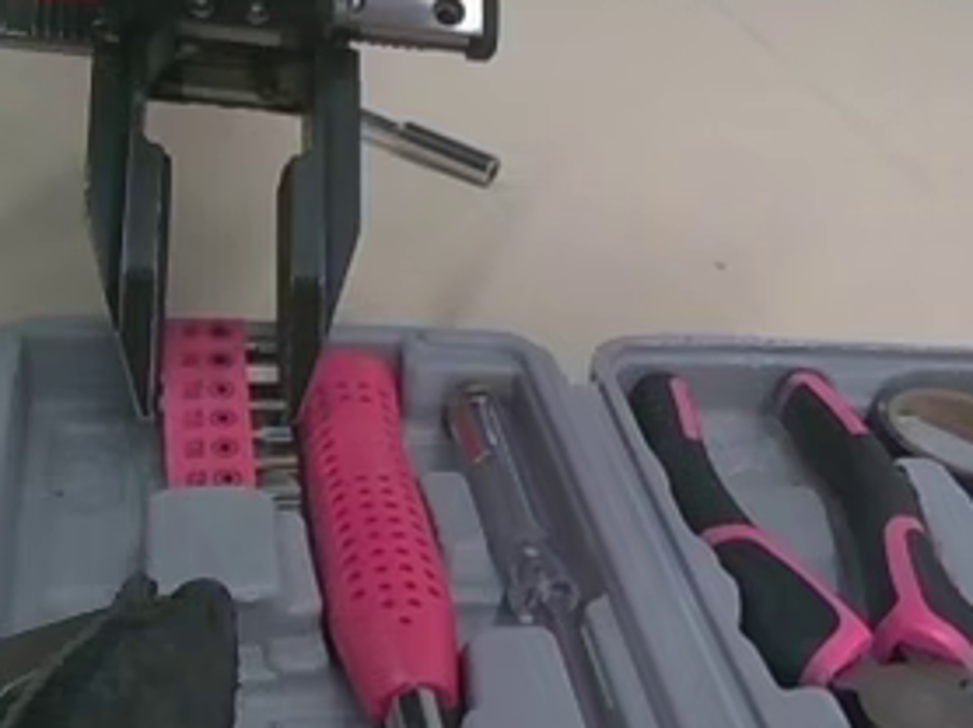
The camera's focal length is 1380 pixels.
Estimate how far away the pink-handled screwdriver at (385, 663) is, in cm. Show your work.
True size ≈ 1.8 cm
Edges: (346, 673), (455, 646)
Apparent size = √((455 - 346)² + (673 - 646)²) = 112 px
Depth = focal length × true size / apparent size = 1380 × 1.8 / 112 = 22.2 cm
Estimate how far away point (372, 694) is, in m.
0.218
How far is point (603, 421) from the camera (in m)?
0.295
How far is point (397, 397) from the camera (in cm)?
29.4
